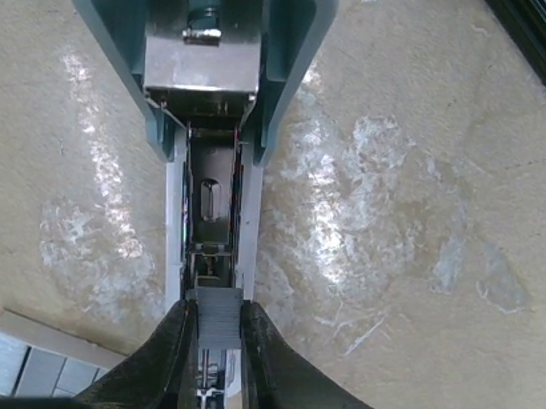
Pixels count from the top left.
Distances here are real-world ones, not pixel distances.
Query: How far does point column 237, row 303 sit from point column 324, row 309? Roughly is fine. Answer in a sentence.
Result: I get 0.05 m.
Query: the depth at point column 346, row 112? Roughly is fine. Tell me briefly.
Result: Around 0.17 m.
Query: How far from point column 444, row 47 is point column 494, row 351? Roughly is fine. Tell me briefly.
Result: 0.11 m
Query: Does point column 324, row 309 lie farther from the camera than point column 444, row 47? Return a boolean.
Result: true
